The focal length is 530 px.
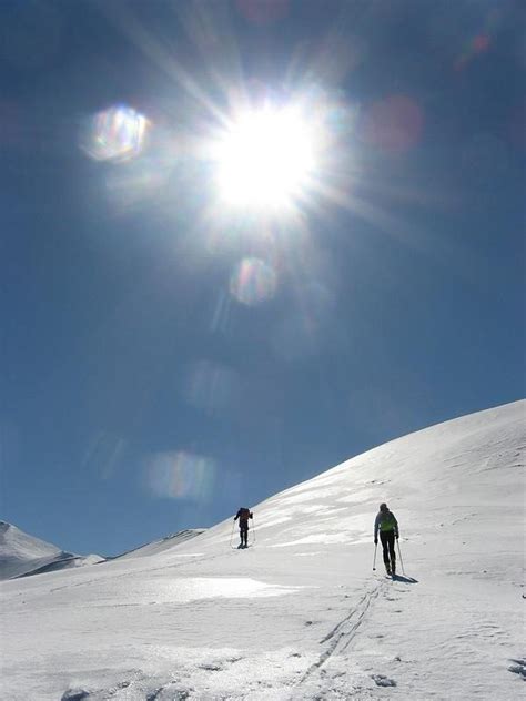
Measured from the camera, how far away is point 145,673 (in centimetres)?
477

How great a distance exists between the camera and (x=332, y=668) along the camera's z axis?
4902 mm

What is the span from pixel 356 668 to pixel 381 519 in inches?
378

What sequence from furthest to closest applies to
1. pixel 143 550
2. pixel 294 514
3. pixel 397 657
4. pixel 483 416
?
pixel 143 550 > pixel 483 416 > pixel 294 514 > pixel 397 657

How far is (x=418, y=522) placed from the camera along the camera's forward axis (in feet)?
64.6

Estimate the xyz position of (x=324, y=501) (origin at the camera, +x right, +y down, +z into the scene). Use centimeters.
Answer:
(336, 826, 2878)

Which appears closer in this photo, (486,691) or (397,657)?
(486,691)

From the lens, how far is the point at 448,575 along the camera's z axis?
11148mm

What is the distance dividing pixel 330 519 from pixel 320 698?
1957 centimetres

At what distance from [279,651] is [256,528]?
2285 centimetres

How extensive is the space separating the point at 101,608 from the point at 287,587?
315 centimetres

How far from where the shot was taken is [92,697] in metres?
4.34

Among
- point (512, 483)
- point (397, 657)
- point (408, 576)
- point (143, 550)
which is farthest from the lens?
point (143, 550)

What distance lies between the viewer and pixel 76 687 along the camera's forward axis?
452cm

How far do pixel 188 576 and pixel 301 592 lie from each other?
14.1ft

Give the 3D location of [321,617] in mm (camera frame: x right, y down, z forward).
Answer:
(757, 3467, 6859)

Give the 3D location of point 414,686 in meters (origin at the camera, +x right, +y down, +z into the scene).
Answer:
(1.29, 2.87, 4.51)

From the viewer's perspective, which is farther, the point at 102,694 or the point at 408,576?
the point at 408,576

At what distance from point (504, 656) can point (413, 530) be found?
13.9 m

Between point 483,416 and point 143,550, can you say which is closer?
point 483,416

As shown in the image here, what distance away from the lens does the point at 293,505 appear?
3127cm

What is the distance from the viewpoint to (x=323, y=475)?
143 ft

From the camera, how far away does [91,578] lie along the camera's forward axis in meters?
14.4
